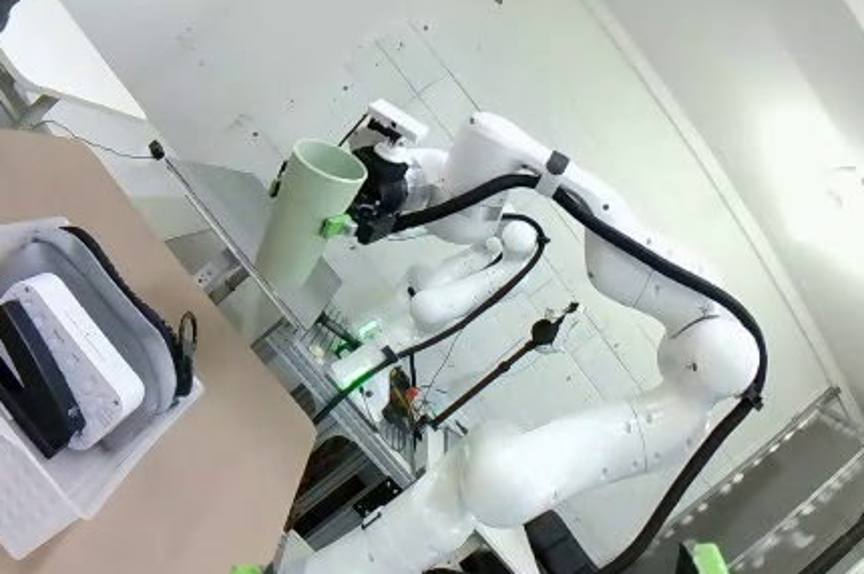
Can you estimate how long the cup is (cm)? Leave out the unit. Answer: 17.8
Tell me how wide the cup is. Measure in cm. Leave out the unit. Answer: 8.5
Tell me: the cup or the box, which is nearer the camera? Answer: box
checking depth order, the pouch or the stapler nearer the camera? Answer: stapler
